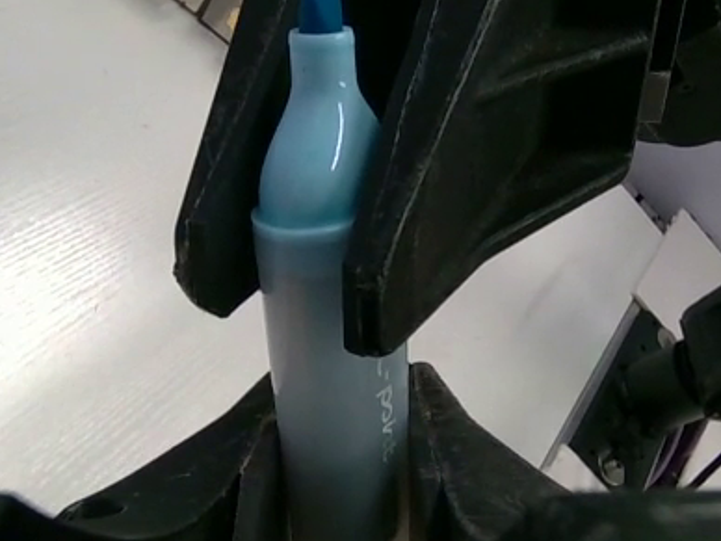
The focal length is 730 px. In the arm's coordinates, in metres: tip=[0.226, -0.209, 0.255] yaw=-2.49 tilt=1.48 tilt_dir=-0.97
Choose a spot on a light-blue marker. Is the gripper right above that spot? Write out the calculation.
Light-blue marker: at (339, 402)
Spot straight below the gripper: (355, 372)
Error right in the picture ≈ -0.023 m
Error up in the picture ≈ -0.027 m
Picture right, in the arm's axes = (cos(yaw), sin(yaw)) = (cos(-2.49), sin(-2.49)) = (-0.795, -0.606)
Picture up, in the arm's axes = (-sin(yaw), cos(yaw)) = (0.606, -0.795)
Move = error right × picture right + error up × picture up = -0.023 × (-0.795, -0.606) + (-0.027) × (0.606, -0.795) = (0.002, 0.035) m
New position = tip + move = (0.226, -0.209) + (0.002, 0.035) = (0.228, -0.174) m
Length of the move = √(0.002² + 0.035²) = 0.035 m
Lined up (within 0.02 m)? 0.035 ≥ 0.02, so no
